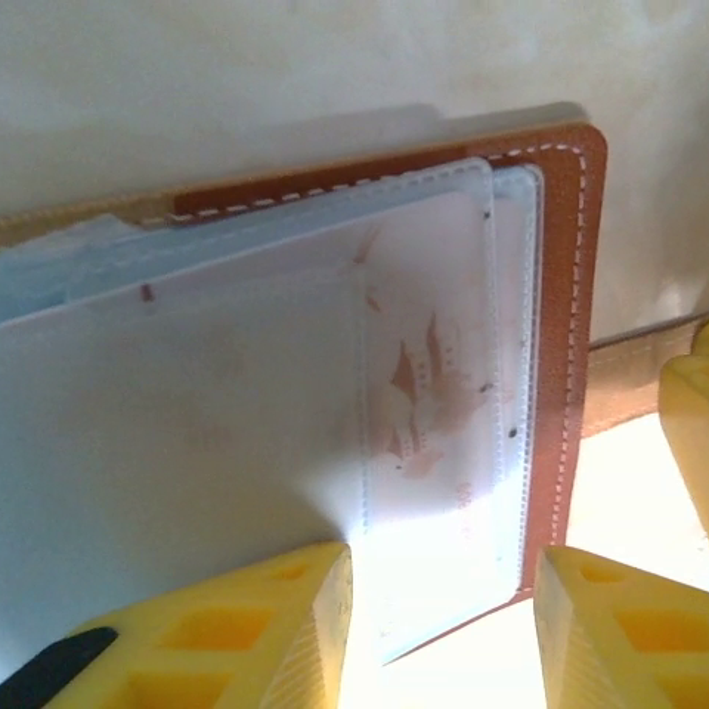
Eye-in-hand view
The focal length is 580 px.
Alignment to the whitish credit card at (433, 370), two components please: lateral and vertical. Answer in cm. left by 0.2 cm; up by 3.3 cm
By how much should the gripper move forward to bring its tips level with the whitish credit card at (433, 370)? Answer in cm. 0.7 cm
